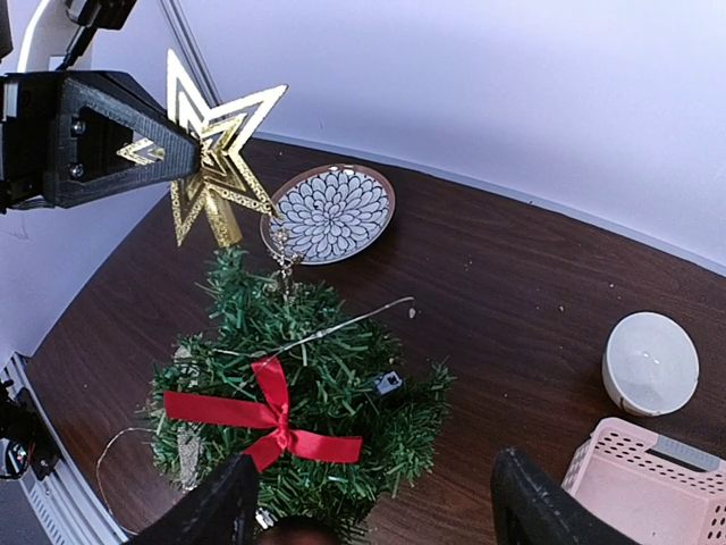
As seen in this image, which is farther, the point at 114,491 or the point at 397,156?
the point at 397,156

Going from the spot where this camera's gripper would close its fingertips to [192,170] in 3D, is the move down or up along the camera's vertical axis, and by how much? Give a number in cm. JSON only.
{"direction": "up", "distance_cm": 9.8}

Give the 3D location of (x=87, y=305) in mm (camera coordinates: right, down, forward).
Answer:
(-529, 68, 590)

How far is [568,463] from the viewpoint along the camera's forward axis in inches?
13.07

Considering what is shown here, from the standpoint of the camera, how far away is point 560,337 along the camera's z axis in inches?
16.53

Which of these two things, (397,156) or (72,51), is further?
(397,156)

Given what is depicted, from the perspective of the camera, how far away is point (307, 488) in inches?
6.79

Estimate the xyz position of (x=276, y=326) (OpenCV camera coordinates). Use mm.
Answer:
(-43, 26, 173)

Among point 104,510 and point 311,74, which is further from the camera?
point 311,74

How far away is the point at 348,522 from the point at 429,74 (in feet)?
1.80

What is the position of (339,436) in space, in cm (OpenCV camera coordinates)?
(-1.4, 8.3, 17.9)

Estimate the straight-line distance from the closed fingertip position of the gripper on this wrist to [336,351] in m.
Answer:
0.10

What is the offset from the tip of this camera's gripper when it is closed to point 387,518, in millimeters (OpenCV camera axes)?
(17, 199, 245)

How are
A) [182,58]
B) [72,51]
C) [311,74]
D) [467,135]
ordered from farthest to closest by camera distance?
1. [182,58]
2. [311,74]
3. [467,135]
4. [72,51]

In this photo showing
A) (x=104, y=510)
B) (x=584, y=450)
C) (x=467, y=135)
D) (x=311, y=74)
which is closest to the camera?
(x=584, y=450)

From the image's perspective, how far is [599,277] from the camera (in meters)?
0.46

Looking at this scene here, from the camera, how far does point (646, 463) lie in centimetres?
28.3

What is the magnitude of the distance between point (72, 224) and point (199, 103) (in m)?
0.68

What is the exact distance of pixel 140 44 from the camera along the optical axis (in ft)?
1.97

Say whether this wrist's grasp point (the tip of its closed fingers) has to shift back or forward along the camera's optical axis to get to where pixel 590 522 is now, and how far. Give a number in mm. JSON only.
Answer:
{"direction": "back", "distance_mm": 37}

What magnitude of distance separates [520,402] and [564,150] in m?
0.35

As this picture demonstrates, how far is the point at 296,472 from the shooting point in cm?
17.5

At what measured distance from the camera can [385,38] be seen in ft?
1.63

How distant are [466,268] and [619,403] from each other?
262 millimetres

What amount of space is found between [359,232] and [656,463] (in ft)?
1.58

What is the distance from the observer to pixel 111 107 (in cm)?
13.3

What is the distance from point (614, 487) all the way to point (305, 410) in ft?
1.15
